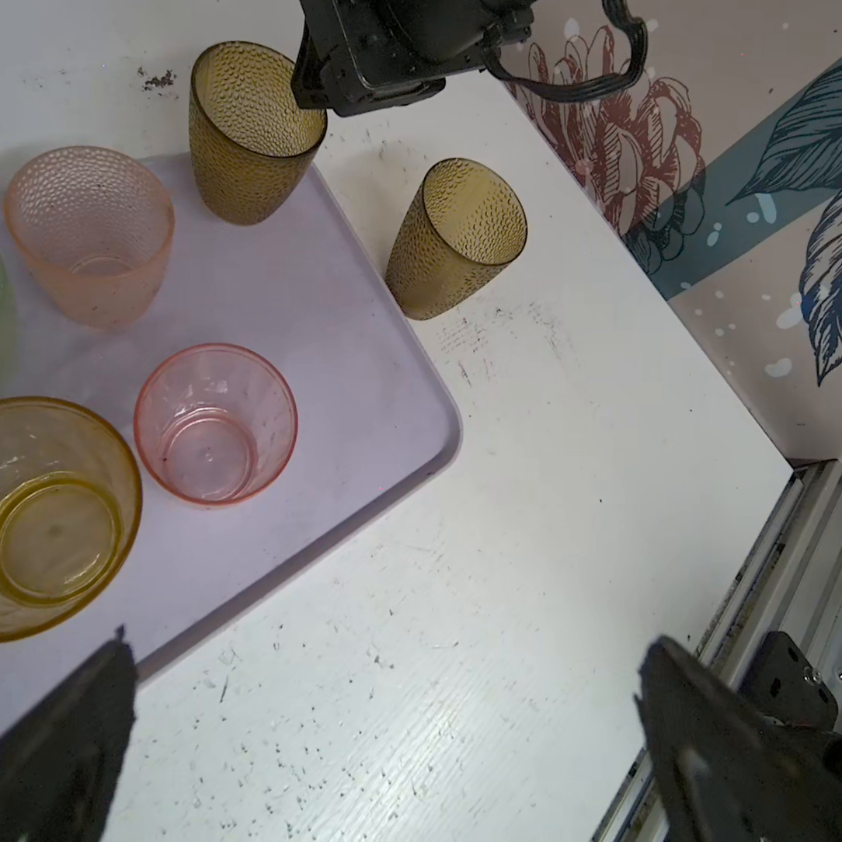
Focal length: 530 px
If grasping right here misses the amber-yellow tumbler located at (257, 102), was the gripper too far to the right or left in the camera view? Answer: right
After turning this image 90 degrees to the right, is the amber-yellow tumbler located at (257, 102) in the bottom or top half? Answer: top
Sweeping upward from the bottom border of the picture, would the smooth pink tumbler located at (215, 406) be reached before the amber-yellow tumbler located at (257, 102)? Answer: yes
